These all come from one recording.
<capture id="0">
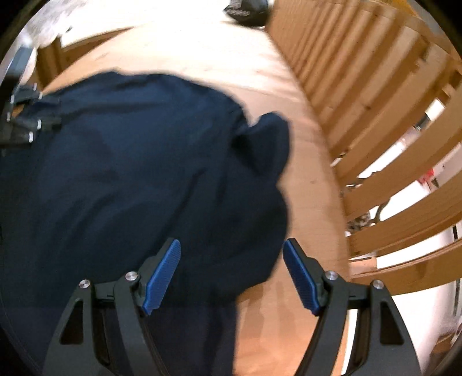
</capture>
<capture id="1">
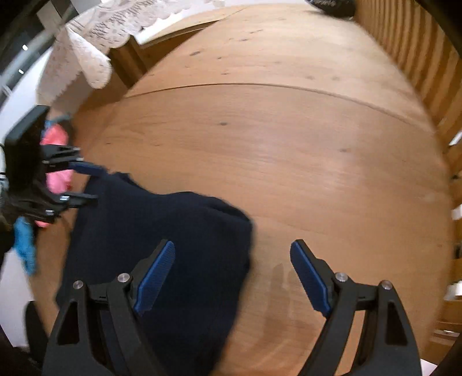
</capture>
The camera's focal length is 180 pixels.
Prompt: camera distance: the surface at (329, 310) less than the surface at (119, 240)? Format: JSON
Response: {"result": true}

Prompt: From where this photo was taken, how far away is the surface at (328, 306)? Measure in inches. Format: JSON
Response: {"result_in": 2.4}

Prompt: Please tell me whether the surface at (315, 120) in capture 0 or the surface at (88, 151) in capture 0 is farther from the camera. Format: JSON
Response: {"result": "surface at (315, 120) in capture 0"}

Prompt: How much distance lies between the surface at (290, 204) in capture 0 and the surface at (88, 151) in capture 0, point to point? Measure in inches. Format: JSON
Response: {"result_in": 10.6}

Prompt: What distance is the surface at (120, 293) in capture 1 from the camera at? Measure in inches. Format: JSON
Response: {"result_in": 2.4}

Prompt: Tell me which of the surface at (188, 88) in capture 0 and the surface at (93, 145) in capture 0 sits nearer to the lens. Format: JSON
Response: {"result": "surface at (93, 145) in capture 0"}

